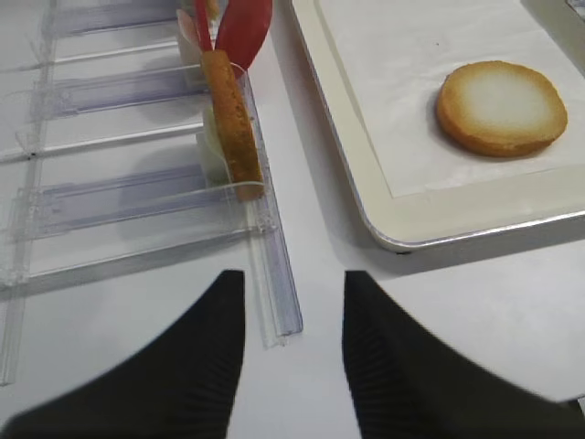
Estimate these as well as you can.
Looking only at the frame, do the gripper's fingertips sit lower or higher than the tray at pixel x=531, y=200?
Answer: In the frame, the gripper's fingertips appear lower than the tray at pixel x=531, y=200.
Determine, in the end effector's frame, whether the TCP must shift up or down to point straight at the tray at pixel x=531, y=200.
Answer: It's down in the gripper's frame.
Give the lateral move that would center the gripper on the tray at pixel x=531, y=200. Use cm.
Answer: Estimate: 17.3 cm to the right.
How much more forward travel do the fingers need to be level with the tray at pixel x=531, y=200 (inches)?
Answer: Roughly 7.9 in.
